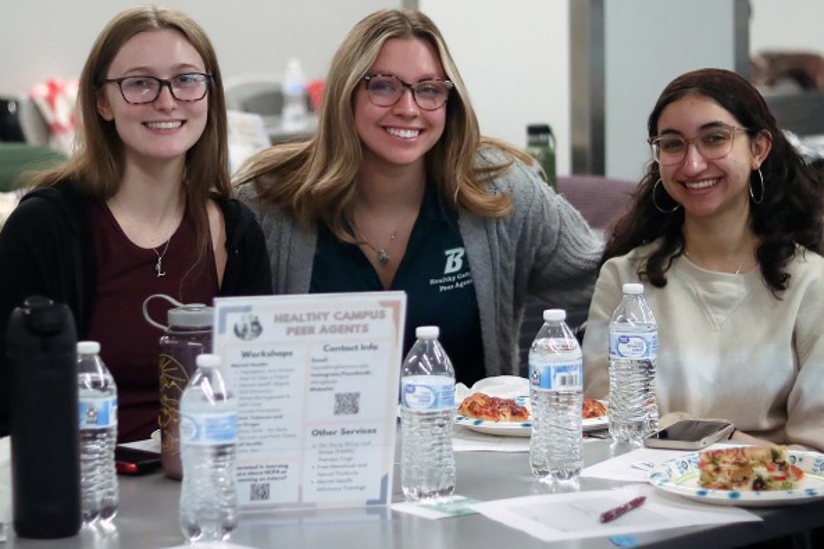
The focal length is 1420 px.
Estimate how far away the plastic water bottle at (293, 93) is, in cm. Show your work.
Opposite edges: (295, 57), (294, 130)
Actual size ~ 38.8 cm
Apparent size = sqrt((295 - 294)**2 + (130 - 57)**2) = 73 px
Distance from the camera = focal length * actual size / apparent size = 1420 * 38.8 / 73 = 754.7 cm
